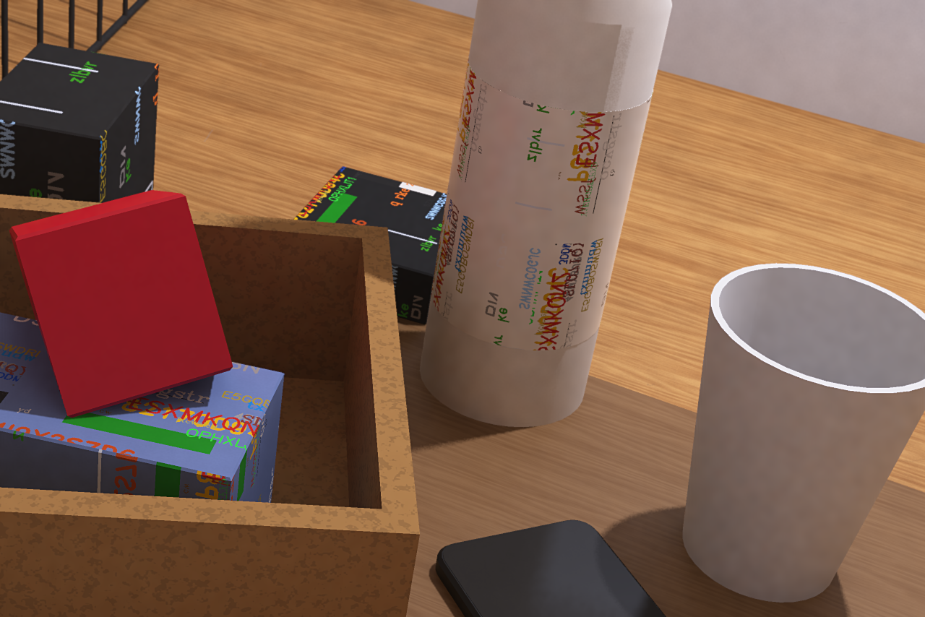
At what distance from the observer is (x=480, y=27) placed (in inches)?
23.31

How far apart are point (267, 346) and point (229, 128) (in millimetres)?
263

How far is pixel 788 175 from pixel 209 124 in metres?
0.354

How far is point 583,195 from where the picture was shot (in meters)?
0.604

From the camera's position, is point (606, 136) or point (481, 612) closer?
point (481, 612)

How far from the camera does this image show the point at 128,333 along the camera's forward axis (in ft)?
1.663

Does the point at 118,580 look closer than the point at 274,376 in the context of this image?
Yes

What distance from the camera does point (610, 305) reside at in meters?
0.766

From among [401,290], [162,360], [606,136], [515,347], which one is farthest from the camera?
[401,290]

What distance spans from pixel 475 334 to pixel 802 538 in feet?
0.531

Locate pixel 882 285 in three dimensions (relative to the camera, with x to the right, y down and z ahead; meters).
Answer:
(0.230, -0.012, 0.829)

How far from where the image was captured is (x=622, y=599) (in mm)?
559

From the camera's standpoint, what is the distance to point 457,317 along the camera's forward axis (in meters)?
0.643

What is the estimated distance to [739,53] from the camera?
1.036m

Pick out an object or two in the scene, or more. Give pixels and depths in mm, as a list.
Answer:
- block [121, 299]: 505 mm

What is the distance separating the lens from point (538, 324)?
2.074ft

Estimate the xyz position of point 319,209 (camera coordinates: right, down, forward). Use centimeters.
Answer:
(-7.0, -4.9, 74.5)

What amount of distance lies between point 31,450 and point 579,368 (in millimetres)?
253
